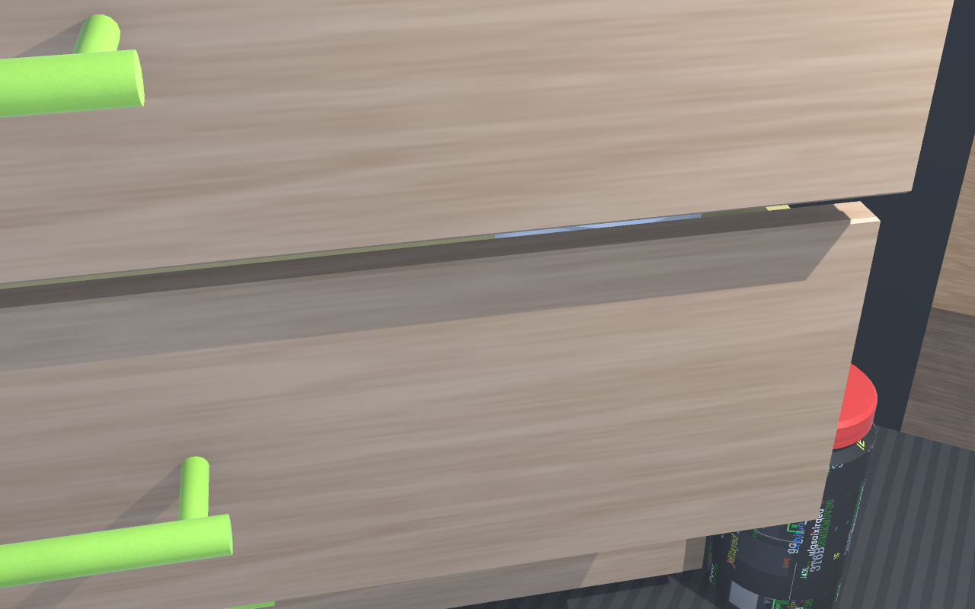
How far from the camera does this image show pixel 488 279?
1.001ft

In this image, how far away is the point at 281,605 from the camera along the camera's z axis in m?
0.50

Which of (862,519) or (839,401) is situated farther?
(862,519)

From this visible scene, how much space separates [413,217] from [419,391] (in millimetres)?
65

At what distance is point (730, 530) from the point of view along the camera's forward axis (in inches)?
14.90

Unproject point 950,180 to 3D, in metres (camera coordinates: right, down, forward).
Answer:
(0.694, -0.187, 1.651)

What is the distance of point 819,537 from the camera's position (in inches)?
19.39

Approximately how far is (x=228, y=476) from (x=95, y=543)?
4.7cm

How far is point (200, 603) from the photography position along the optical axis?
349 mm

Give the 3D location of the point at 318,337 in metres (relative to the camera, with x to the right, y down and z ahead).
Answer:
(-0.047, 0.009, 0.304)

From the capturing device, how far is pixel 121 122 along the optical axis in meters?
0.25

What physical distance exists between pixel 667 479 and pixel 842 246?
0.310 feet

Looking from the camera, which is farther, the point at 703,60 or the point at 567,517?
the point at 567,517

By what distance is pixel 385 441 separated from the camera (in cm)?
32.8

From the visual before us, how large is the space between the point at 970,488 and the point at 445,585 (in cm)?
30.4

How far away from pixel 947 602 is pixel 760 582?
10.5cm

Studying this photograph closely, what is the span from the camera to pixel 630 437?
34.7cm

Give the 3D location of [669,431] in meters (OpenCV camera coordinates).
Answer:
(0.058, 0.040, 0.348)

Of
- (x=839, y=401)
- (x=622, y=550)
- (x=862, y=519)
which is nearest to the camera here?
(x=839, y=401)

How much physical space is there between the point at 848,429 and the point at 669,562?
12.1cm

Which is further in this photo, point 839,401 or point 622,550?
point 622,550

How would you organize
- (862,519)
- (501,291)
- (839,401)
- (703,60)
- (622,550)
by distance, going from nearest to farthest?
(703,60) < (501,291) < (839,401) < (622,550) < (862,519)

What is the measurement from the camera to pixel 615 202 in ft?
0.94
